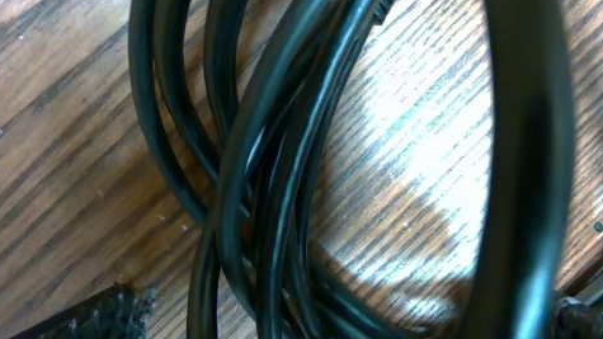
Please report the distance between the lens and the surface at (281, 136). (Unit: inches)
3.2 inches
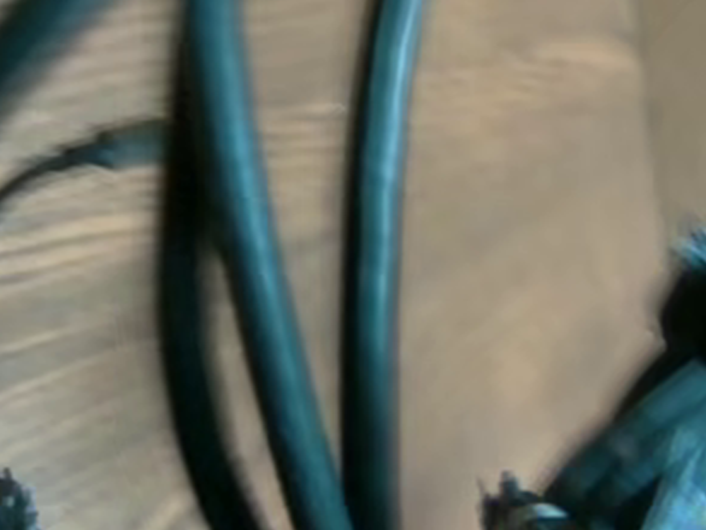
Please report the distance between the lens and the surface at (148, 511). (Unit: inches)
13.4 inches
